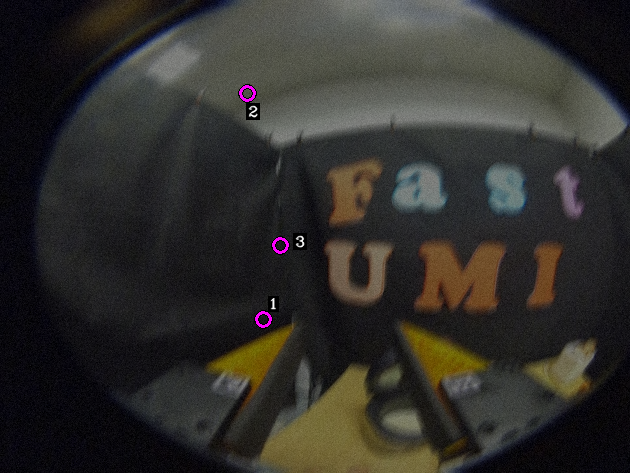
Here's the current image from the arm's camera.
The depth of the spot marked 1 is 814 mm.
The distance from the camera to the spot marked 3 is 1005 mm.
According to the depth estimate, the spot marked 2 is 1463 mm from the camera.
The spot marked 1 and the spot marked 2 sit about 2052 mm from each other.
